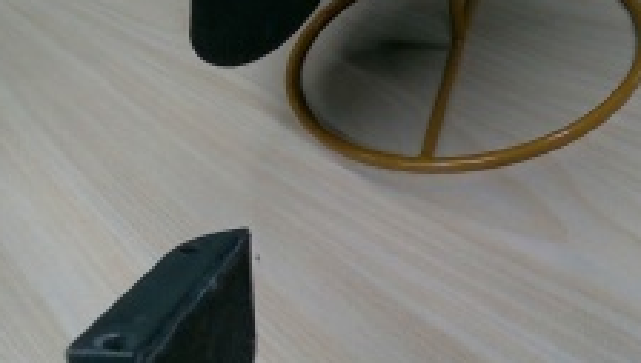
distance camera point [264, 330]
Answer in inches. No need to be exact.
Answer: The depth of point [264, 330] is 8 in.
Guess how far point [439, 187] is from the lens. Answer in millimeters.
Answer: Point [439, 187] has a depth from the camera of 223 mm.
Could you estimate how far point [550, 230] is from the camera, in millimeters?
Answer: The distance between the lens and point [550, 230] is 196 mm.
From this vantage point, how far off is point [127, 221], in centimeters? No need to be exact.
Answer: The distance from the camera to point [127, 221] is 26 cm.
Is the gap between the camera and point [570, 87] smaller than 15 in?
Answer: Yes
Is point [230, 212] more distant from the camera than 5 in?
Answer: Yes
